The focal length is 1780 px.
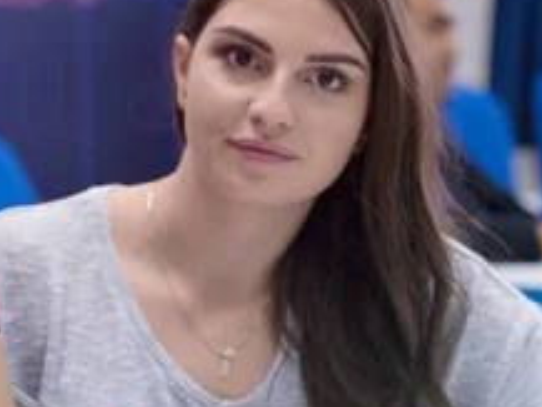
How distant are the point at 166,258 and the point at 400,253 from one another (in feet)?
0.85

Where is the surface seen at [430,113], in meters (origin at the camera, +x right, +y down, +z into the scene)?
(0.18, -0.10, 2.00)

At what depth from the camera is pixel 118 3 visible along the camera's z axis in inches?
213

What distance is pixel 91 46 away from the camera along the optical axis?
17.5 ft

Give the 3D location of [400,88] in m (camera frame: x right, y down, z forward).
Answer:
(0.14, -0.12, 1.94)

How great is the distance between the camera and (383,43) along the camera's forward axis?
6.37 ft

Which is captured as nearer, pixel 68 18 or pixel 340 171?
pixel 340 171

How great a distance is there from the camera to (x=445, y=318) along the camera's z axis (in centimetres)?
195

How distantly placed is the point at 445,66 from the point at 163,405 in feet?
8.00

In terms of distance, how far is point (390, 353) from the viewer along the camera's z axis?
6.35 feet

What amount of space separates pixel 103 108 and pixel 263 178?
354 centimetres

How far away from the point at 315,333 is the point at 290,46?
31 centimetres

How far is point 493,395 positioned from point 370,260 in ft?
0.64

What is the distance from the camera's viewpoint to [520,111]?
684 cm

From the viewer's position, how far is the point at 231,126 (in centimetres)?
189

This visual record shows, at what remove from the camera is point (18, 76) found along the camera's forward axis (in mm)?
5047

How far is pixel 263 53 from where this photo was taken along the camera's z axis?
192 centimetres

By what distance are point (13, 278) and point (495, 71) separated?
512 cm

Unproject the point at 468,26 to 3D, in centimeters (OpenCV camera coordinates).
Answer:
(76, -68, 694)

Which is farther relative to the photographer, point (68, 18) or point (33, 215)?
point (68, 18)
